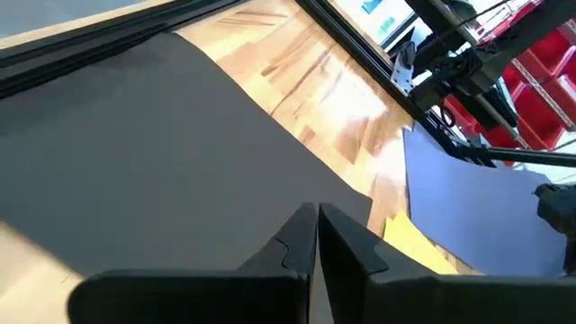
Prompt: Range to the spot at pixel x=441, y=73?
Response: 56.7 centimeters

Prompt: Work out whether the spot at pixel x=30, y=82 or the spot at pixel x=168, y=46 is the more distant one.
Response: the spot at pixel x=168, y=46

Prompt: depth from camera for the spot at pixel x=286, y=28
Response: 48.6 centimeters

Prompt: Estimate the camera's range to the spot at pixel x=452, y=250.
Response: 44.8 centimeters

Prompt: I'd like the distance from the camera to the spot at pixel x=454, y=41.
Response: 82.7 centimeters

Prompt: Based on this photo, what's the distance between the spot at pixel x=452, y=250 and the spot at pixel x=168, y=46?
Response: 48.0 centimeters

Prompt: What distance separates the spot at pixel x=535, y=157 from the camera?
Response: 58.7 centimeters

